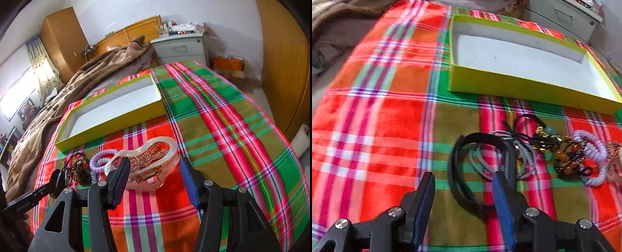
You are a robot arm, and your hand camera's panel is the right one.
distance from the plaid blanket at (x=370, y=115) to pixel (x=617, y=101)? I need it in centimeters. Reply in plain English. The segment joining the plaid blanket at (x=370, y=115) and pixel (x=617, y=101) has a length of 32.7 cm.
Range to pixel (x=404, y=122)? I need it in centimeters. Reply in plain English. Pixel (x=404, y=122) sits 15.9 cm from the camera.
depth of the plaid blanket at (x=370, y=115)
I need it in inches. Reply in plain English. From the viewpoint of this photo, the plaid blanket at (x=370, y=115) is 6.1 in away.
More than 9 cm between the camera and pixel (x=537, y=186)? Yes.
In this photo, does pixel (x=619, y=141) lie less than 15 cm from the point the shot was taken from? No.
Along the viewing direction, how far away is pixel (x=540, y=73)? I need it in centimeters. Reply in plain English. The z-distance from the camera to pixel (x=540, y=73) is 25.3 cm.
